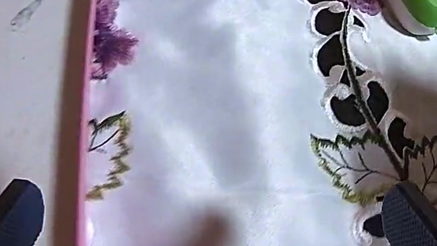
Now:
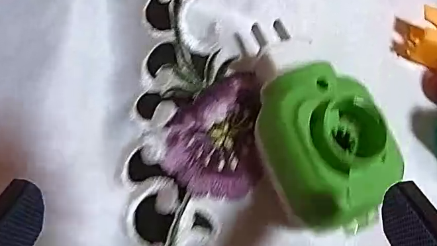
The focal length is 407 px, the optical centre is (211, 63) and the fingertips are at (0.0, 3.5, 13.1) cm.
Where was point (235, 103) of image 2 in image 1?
out of view
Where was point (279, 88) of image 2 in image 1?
out of view
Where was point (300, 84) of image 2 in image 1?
out of view
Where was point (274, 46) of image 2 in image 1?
out of view
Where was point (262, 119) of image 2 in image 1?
out of view
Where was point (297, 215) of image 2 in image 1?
[410, 19]
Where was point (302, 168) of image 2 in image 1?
out of view
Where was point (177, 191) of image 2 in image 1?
[342, 3]
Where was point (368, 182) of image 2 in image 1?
out of view
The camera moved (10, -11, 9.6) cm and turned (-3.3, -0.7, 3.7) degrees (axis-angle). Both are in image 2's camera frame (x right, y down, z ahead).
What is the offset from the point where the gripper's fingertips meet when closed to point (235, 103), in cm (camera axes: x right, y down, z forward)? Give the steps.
Same point in image 1: out of view, so can't triangulate
Estimated depth ≈ 18.0 cm
Right of the camera = (x - centre x) × depth / focal length = (235 - 211) × 18.0 / 407 = 1.1 cm
Down from the camera = (y - centre y) × depth / focal length = (103 - 63) × 18.0 / 407 = 1.8 cm
From the fingertips = (right, down, depth) - fingertips = (1.1, 1.8, 18.0) - (0.0, 3.5, 13.1) = (1.1, -1.7, 4.9) cm
Is that point where the fingertips would close? no
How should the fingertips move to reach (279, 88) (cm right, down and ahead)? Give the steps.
Same point in image 1: out of view, so can't triangulate
Estimated depth ≈ 15.5 cm
Right of the camera = (x - centre x) × depth / focal length = (279 - 211) × 15.5 / 407 = 2.6 cm
Down from the camera = (y - centre y) × depth / focal length = (88 - 63) × 15.5 / 407 = 1.0 cm
From the fingertips = (right, down, depth) - fingertips = (2.6, 1.0, 15.5) - (0.0, 3.5, 13.1) = (2.6, -2.5, 2.4) cm
Is that point where the fingertips would close? no
